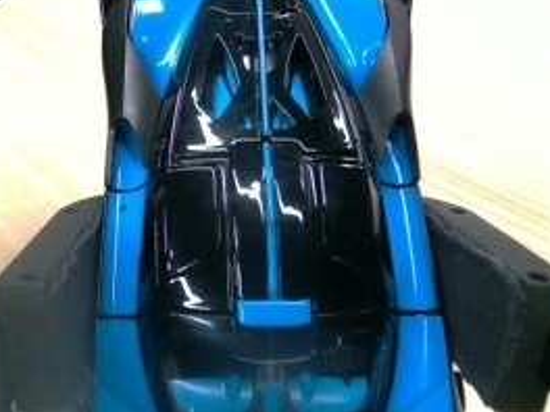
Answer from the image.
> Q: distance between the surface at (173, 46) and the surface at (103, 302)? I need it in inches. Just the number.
1.9
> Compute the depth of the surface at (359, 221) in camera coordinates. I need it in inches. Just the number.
3.2
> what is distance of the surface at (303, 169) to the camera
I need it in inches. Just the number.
3.2
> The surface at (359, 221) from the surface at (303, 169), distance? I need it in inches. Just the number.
0.5
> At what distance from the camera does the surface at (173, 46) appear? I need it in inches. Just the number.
3.3
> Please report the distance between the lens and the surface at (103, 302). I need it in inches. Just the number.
3.0
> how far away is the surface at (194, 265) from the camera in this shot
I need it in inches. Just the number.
3.1
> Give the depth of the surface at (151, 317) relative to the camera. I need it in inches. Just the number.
3.0
